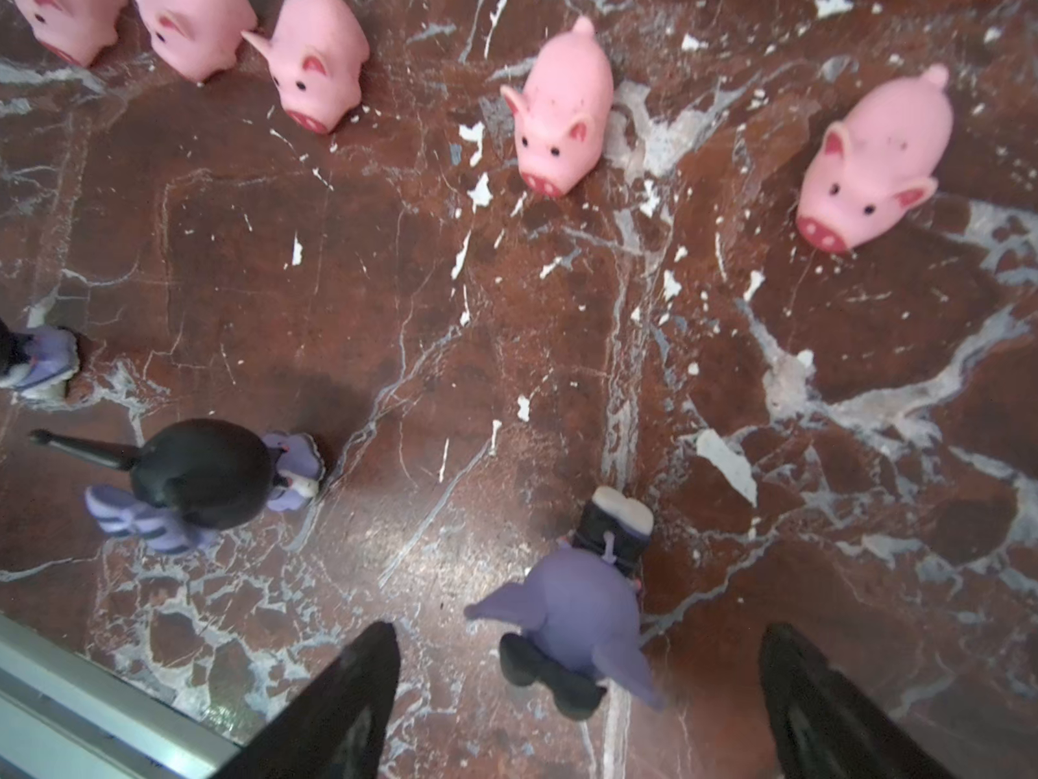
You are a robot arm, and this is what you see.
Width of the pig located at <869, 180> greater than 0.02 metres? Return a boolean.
true
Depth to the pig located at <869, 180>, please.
12.6 centimetres
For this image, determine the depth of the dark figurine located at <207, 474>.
12.7 centimetres
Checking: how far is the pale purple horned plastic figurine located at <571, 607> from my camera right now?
12.1 centimetres
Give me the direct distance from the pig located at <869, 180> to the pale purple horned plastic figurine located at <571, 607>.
14.2 centimetres
